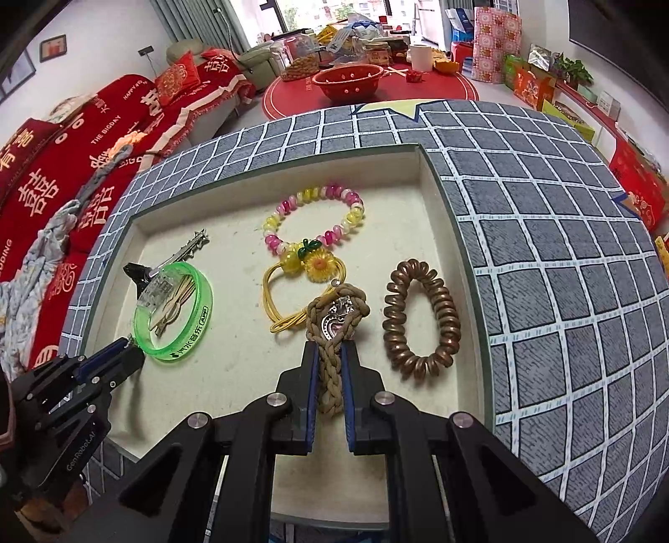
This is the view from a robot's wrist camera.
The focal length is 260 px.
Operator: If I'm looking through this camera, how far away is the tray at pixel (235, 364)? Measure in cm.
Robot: 14.1 cm
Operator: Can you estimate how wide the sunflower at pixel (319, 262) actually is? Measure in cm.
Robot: 1.8 cm
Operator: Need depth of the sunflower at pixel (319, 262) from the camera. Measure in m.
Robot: 0.151 m
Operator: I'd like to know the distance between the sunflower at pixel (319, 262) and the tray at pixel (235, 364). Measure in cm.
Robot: 7.9 cm
